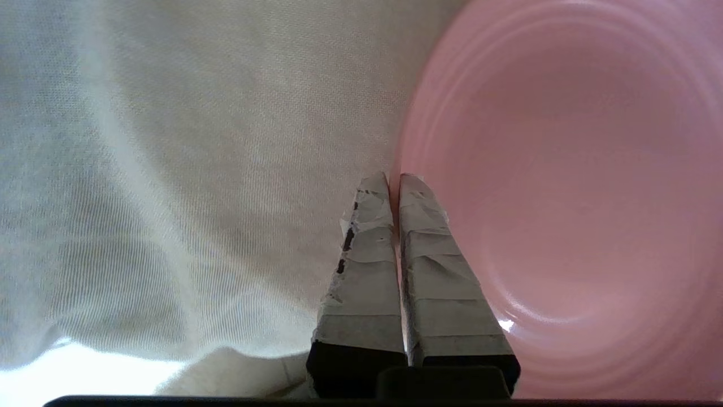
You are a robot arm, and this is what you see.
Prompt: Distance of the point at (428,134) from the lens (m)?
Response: 0.15 metres.

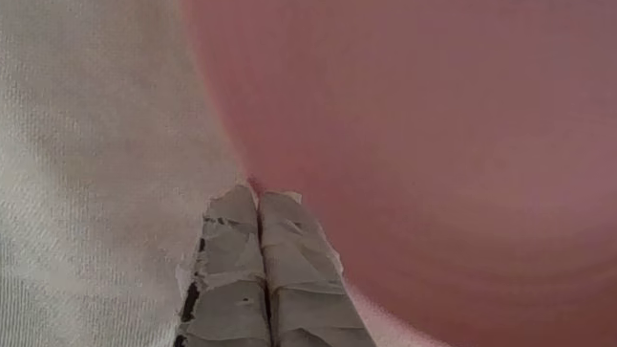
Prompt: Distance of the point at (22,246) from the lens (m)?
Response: 0.13 metres.

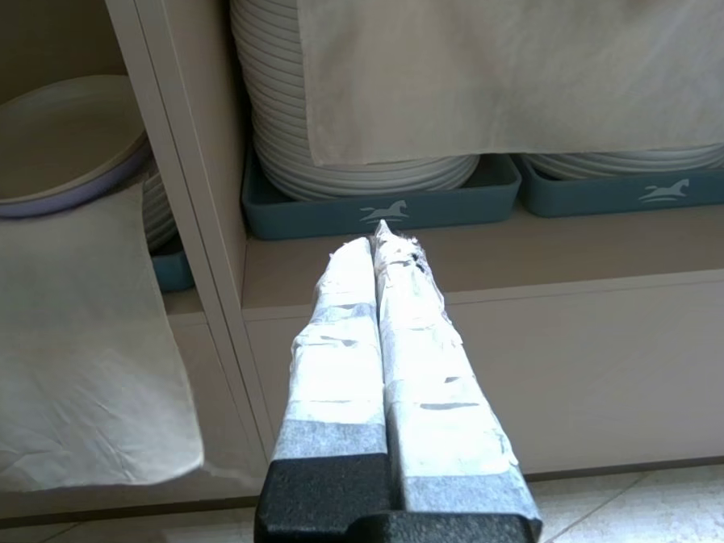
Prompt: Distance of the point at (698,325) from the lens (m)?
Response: 0.49 metres.

